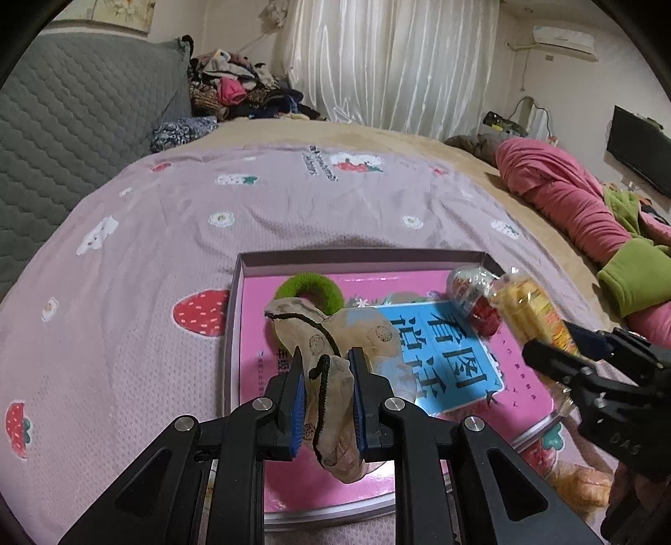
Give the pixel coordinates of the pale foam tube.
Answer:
This photo doesn't show any pale foam tube.
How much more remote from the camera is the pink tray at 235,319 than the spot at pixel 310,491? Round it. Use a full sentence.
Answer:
The pink tray at 235,319 is farther from the camera than the spot at pixel 310,491 by 3 inches.
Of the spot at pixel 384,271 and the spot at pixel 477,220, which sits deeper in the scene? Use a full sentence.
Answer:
Between the spot at pixel 384,271 and the spot at pixel 477,220, the object deeper in the scene is the spot at pixel 477,220.
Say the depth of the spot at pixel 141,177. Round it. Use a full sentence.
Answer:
From the lens, the spot at pixel 141,177 is about 16 inches away.
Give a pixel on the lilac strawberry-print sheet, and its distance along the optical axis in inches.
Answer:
168,235, 11 inches
